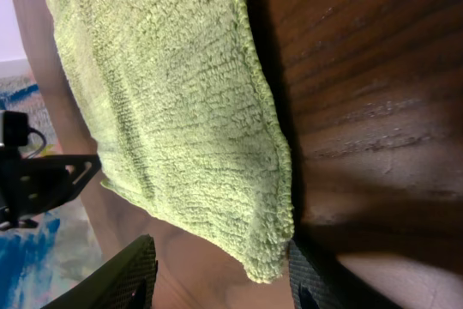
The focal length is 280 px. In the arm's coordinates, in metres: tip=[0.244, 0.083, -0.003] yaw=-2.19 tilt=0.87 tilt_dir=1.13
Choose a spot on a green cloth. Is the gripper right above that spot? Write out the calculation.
Green cloth: at (162, 65)
Spot straight below the gripper: (248, 236)
Gap right in the picture ~ -0.066 m
Gap up in the picture ~ 0.048 m
Picture right, in the arm's axes = (cos(yaw), sin(yaw)) = (cos(-2.19), sin(-2.19)) = (-0.580, -0.814)
Picture up, in the arm's axes = (-sin(yaw), cos(yaw)) = (0.814, -0.580)
Move = gap right * picture right + gap up * picture up = -0.066 * (-0.580, -0.814) + 0.048 * (0.814, -0.580) = (0.077, 0.026) m
Goal = tip + move = (0.244, 0.083) + (0.077, 0.026) = (0.321, 0.109) m
Distance to move = sqrt(0.077**2 + 0.026**2) = 0.081 m
Lined up (within 0.02 m)? 0.081 >= 0.02, so no
